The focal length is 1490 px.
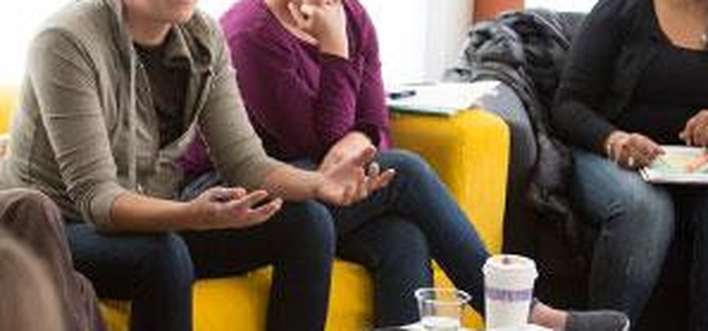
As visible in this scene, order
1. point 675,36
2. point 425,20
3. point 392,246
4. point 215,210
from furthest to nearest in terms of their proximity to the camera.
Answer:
point 425,20
point 675,36
point 392,246
point 215,210

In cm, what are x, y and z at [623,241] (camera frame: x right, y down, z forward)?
(62, 18, 342)

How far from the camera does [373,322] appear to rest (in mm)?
3121

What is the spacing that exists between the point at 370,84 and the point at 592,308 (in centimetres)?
75

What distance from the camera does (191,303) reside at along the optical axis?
2657 mm

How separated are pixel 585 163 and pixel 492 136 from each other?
29 cm

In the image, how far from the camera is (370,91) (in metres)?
3.28

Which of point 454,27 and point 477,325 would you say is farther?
point 454,27

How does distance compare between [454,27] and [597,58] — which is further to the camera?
[454,27]

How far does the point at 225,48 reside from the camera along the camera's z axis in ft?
9.76

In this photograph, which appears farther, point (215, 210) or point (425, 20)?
point (425, 20)

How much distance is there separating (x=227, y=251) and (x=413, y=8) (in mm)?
2128

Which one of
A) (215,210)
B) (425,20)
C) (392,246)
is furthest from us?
(425,20)

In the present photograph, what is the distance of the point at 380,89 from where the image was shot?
131 inches

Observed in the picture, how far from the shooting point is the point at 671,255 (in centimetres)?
353

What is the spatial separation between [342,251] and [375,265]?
0.08 metres

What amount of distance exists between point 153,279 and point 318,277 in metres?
0.40

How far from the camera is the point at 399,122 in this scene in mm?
3491

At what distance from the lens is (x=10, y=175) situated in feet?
9.14

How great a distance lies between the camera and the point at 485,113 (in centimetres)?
353

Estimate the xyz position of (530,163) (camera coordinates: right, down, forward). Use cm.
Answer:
(42, -1, 358)

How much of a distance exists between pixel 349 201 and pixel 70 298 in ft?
2.53

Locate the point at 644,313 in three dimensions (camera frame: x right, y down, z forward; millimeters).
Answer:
(695, 353, 3567)
